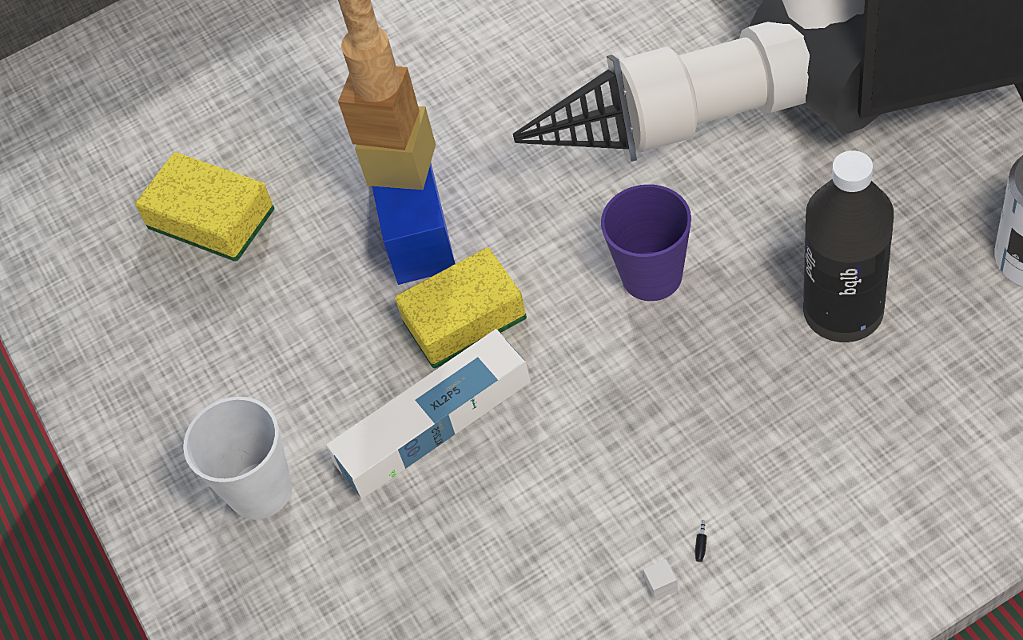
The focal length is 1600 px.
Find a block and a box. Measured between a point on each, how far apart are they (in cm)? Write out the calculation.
Block: at (380, 116), depth ≈ 136.2 cm
Box: at (428, 413), depth ≈ 134.2 cm
Difference in the image plane ≈ 25.4 cm
Depth difference = 136.2 - 134.2 = 2.0 cm
Straight-line distance = sqrt(difference in the image plane^2 + depth difference^2) = sqrt(25.4^2 + 2.0^2) = 25.5 cm
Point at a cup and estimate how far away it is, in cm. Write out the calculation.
Position in the image: (236, 451)
Edges: (202, 410), (289, 497)
Apparent size = sqrt((289 - 202)^2 + (497 - 410)^2) = 123 px
Actual size ≈ 10.4 cm
Depth = focal length * actual size / apparent size = 1600 * 10.4 / 123 = 135.3 cm
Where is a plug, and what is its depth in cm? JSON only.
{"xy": [701, 543], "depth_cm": 127.3}
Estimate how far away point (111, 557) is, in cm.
134.8
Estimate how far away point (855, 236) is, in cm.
124.9
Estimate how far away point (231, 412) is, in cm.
132.1
